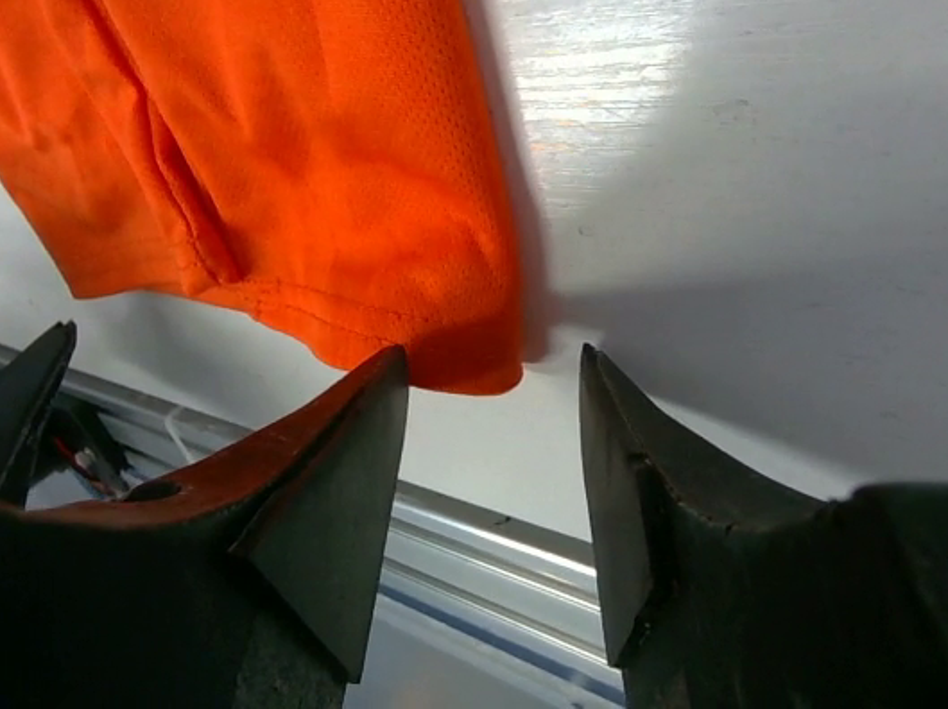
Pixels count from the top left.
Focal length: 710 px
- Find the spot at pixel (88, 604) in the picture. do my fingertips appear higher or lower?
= higher
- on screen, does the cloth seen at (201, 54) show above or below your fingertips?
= above
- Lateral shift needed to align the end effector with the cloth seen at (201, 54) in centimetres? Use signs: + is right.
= -6
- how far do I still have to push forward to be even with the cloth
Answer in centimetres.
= 5
